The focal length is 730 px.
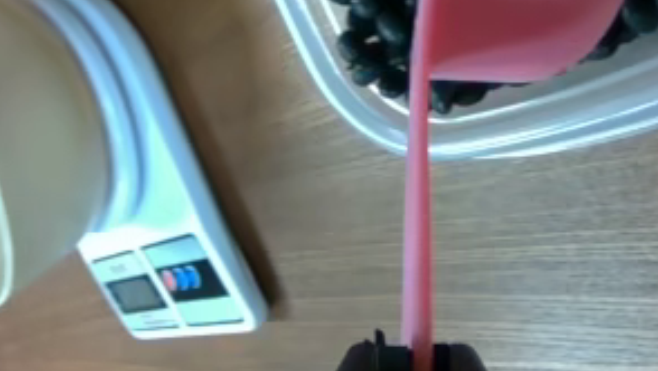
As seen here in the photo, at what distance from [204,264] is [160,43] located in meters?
0.118

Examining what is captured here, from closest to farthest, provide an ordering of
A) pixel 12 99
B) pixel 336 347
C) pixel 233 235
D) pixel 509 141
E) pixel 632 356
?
pixel 509 141 < pixel 632 356 < pixel 12 99 < pixel 336 347 < pixel 233 235

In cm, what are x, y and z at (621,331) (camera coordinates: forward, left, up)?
(25.2, -10.3, -5.2)

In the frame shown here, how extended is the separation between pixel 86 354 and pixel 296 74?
40.0 cm

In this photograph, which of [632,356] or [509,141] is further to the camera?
[632,356]

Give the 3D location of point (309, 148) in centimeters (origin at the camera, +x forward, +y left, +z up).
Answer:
(33.2, 0.8, 1.7)

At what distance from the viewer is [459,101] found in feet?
0.609

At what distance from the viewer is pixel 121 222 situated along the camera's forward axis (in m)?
0.420

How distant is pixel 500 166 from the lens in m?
0.261

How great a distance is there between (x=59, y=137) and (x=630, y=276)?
256mm

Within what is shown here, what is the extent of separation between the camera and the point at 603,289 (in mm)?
250

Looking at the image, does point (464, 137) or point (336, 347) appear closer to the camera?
point (464, 137)

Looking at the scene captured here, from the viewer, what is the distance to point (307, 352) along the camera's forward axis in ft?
1.302

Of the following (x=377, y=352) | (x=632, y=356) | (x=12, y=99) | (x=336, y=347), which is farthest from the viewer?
(x=336, y=347)

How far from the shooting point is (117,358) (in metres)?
0.585

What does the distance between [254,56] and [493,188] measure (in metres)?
0.132

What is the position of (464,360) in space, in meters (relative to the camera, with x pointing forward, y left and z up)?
(0.086, -0.016, -0.020)

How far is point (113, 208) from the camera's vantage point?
40.3 centimetres

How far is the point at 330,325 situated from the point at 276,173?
3.22 inches

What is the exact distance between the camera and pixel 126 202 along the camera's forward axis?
0.400 meters

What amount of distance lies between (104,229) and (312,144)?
152 mm

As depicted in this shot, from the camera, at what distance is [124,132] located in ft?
1.229
